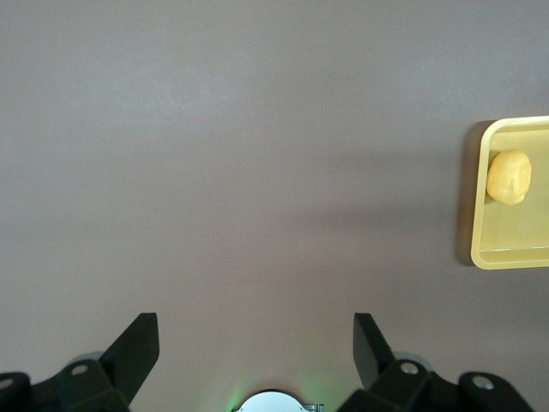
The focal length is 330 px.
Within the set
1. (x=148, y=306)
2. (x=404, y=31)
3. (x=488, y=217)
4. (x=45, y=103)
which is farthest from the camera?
(x=148, y=306)

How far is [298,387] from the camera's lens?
2.211 feet

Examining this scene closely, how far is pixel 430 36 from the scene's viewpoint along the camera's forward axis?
0.512 meters

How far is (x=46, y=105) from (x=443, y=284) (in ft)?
2.493

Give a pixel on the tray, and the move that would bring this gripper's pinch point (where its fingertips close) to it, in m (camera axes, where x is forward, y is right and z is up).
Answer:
(480, 226), offset (0.405, 0.361, 0.034)

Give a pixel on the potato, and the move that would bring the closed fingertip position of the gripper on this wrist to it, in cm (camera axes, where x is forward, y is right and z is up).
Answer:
(509, 177), offset (34.8, 37.2, 11.3)

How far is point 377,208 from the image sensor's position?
581mm

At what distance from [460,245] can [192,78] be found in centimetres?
54.4

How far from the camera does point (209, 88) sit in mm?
537

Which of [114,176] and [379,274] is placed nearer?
[114,176]

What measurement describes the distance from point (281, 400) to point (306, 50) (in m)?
0.655

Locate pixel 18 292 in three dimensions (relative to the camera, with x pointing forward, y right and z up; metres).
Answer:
(0.630, -0.494, -0.158)

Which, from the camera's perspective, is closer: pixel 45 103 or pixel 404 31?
pixel 404 31

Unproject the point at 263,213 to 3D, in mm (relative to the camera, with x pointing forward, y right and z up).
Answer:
(586, -23, -6)

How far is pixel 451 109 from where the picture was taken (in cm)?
53.8

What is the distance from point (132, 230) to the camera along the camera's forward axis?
0.597m

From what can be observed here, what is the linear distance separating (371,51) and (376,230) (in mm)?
296

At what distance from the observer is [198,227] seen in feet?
1.947

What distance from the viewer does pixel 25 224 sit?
1.954 feet
